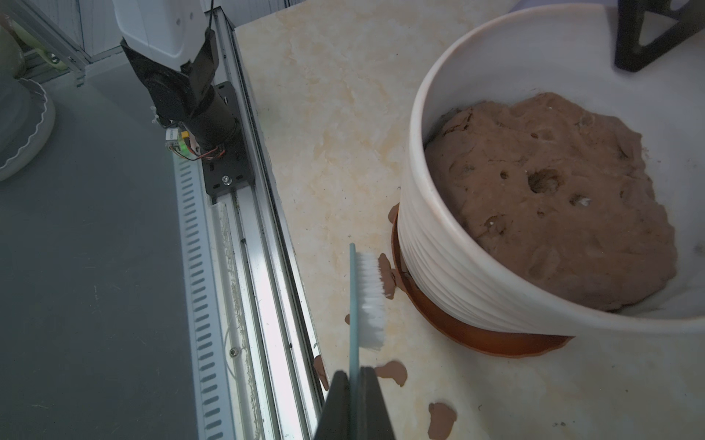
<question>Give me the depth of the point at [374, 323]. Answer in inches.</question>
<answer>About 4.0 in.</answer>
<question>Give me the depth of the point at [620, 402]. Answer in inches.</question>
<answer>About 9.0 in.</answer>
<question>Give me the depth of the point at [137, 74]. Answer in inches.</question>
<answer>About 10.7 in.</answer>
